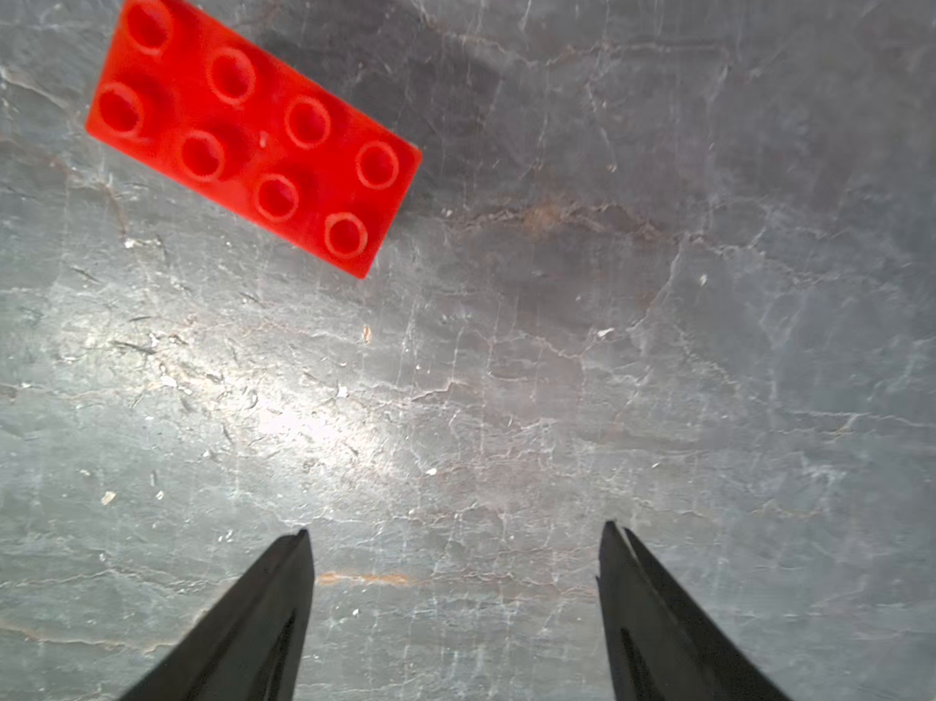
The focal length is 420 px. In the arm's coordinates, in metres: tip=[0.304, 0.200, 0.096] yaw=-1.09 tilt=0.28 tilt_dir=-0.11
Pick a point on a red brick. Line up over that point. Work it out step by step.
Red brick: pixel (256, 125)
Where the gripper would land: (430, 412)
Gap right in the image ≈ -0.044 m
Gap up in the image ≈ 0.092 m
Image right, in the arm's axes = (cos(yaw), sin(yaw)) = (cos(-1.09), sin(-1.09)) = (0.462, -0.887)
Image up, in the arm's axes = (-sin(yaw), cos(yaw)) = (0.887, 0.462)
Move = gap right · image right + gap up · image up = -0.044 · (0.462, -0.887) + 0.092 · (0.887, 0.462) = (0.061, 0.082) m
Target = tip + move = (0.304, 0.200) + (0.061, 0.082) = (0.365, 0.282) m
Length of the move = √(0.061² + 0.082²) = 0.102 m
Lined up already (within 0.02 m)? 0.102 ≥ 0.02, so no
